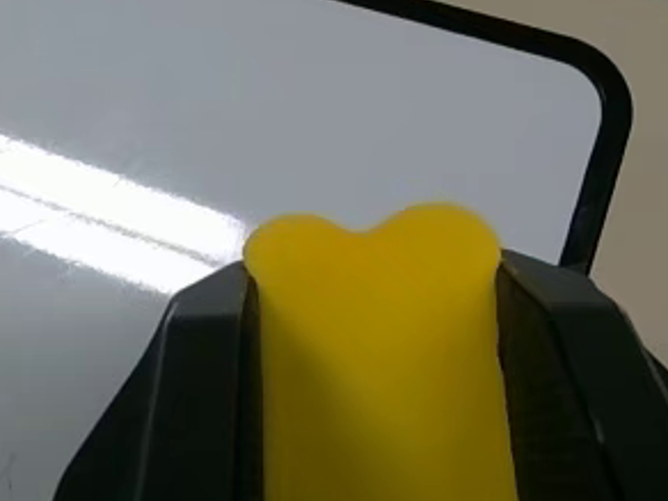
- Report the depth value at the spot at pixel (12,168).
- about 16.6 cm
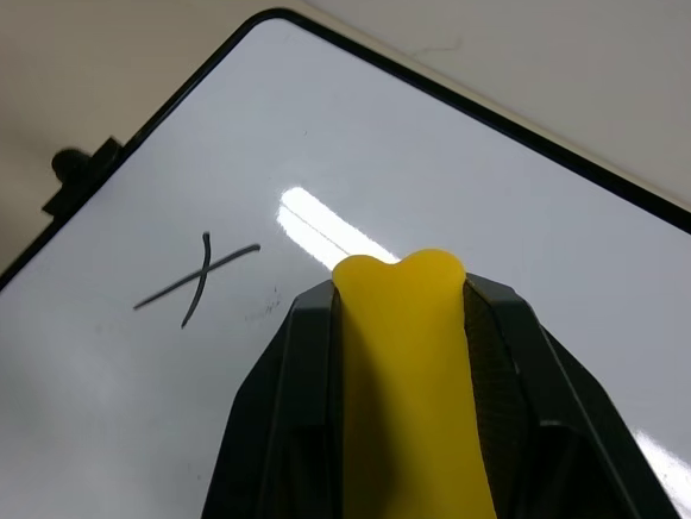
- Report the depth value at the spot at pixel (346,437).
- about 8.8 cm
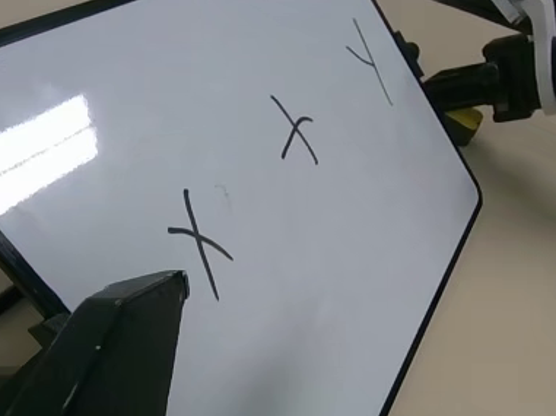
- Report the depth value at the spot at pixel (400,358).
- about 26.2 cm
